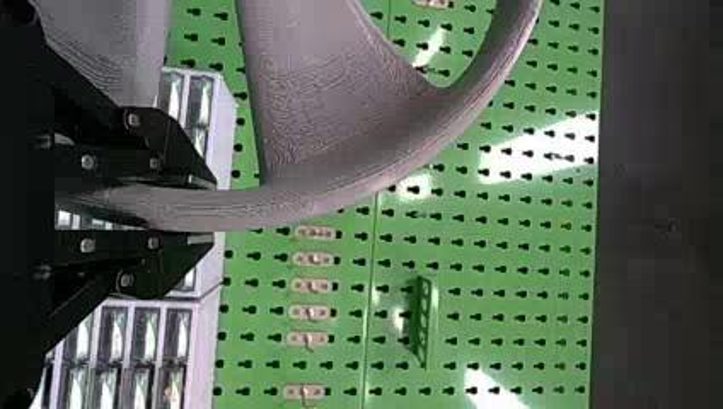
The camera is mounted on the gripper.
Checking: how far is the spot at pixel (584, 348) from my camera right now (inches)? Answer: Roughly 29.9 inches from the viewpoint.
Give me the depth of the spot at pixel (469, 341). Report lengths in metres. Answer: The camera is 0.730 metres from the spot at pixel (469, 341).
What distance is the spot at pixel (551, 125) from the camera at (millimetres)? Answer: The camera is 774 millimetres from the spot at pixel (551, 125).
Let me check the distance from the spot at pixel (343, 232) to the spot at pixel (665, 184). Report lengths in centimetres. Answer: Straight line: 79.8 centimetres.
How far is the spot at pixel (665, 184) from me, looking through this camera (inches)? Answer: Maybe 34.7 inches.
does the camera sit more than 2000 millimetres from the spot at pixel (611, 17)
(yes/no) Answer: No.
